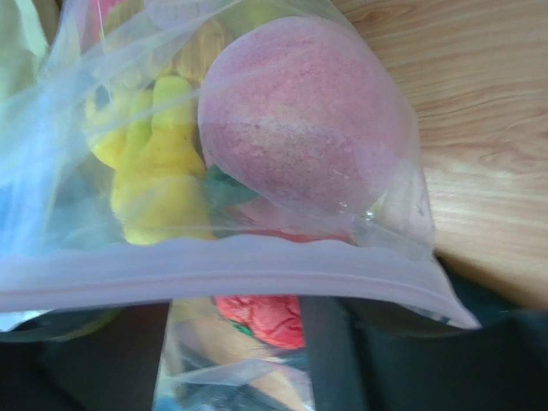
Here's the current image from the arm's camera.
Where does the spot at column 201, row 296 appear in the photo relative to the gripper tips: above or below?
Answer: below
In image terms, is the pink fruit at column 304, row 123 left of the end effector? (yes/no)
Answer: no
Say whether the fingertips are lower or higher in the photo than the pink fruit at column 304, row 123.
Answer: lower
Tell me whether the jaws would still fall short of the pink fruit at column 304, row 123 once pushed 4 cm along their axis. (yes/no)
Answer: no
